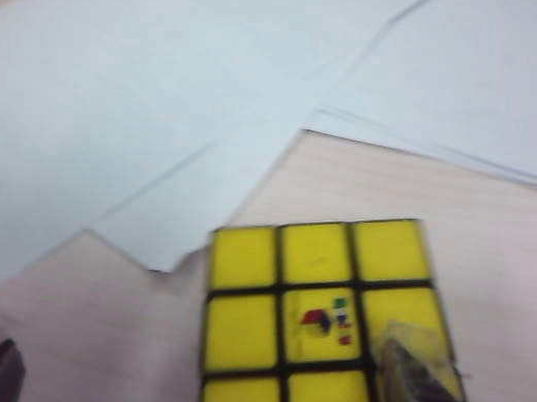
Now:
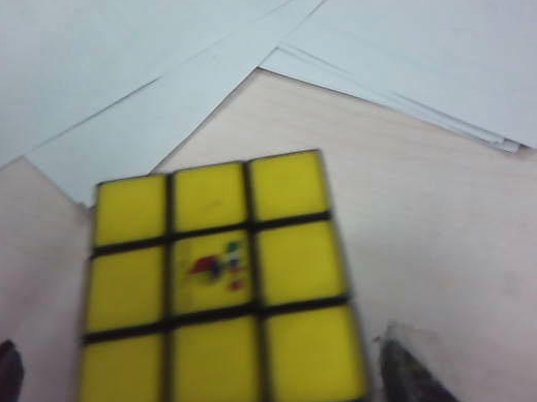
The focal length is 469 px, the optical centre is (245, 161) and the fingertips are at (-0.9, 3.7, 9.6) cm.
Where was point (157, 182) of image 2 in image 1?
[267, 234]
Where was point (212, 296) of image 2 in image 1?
[323, 348]
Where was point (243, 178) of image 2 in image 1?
[347, 238]
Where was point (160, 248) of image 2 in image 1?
[271, 297]
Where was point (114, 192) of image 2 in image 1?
[228, 239]
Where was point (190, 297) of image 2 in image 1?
[302, 347]
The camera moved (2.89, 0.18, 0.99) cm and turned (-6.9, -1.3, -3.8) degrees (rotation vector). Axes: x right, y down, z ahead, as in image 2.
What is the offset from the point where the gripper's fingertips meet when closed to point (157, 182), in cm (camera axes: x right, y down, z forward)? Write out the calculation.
In image 1: (267, 234)
Lens distortion: small
With the camera's turn undone = (267, 234) rotated by (6.9, 1.3, 3.8) degrees = (274, 179)
Disparity in x = 274 - 157 = 117 px
Pixels from centre = 274 - 245 = 29 px
Depth = (focal length × move right - pixels from centre × move ahead) / disparity = (469 × 2.89 - 29 × 0.99) / 117 = (1355.41 - 28.71) / 117 = 1326.7 / 117 = 11.3 cm
Right of the camera = (x - centre x) × depth / focal length = (157 - 245) × 11.3 / 469 = -2.1 cm
Down from the camera = (y - centre y) × depth / focal length = (182 - 161) × 11.3 / 469 = 0.5 cm
From the fingertips = (right, down, depth) - fingertips = (-2.1, 0.5, 11.3) - (-0.9, 3.7, 9.6) = (-1.2, -3.2, 1.7) cm
Would the fingertips close on that exact spot? no
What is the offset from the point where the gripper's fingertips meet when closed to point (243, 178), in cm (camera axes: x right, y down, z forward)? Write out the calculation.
In image 1: (347, 238)
Lens distortion: small
With the camera's turn undone = (347, 238) rotated by (6.9, 1.3, 3.8) degrees = (353, 188)
Disparity in x = 353 - 243 = 110 px
Pixels from centre = 353 - 245 = 108 px
Depth = (focal length × move right - pixels from centre × move ahead) / disparity = (469 × 2.89 - 108 × 0.99) / 110 = (1355.41 - 106.92) / 110 = 1248.49 / 110 = 11.3 cm
Right of the camera = (x - centre x) × depth / focal length = (243 - 245) × 11.3 / 469 = 0.0 cm
Down from the camera = (y - centre y) × depth / focal length = (178 - 161) × 11.3 / 469 = 0.4 cm
From the fingertips = (right, down, depth) - fingertips = (0.0, 0.4, 11.3) - (-0.9, 3.7, 9.6) = (0.9, -3.3, 1.7) cm
Would the fingertips close on that exact spot? no
